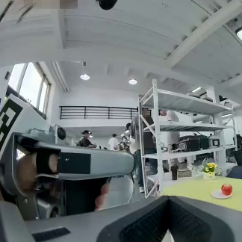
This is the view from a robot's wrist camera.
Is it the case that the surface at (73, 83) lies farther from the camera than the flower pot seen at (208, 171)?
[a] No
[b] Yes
[b] Yes
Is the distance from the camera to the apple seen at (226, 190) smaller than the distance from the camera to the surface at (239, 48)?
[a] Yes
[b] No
[a] Yes
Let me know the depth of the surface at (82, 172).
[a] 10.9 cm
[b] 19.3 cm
[a] 10.9 cm
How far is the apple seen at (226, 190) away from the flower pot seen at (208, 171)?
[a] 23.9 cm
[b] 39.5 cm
[b] 39.5 cm
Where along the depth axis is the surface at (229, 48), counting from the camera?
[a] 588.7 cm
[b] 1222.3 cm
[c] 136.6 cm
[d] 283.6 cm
[c] 136.6 cm
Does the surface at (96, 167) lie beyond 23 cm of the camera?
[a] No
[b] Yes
[a] No
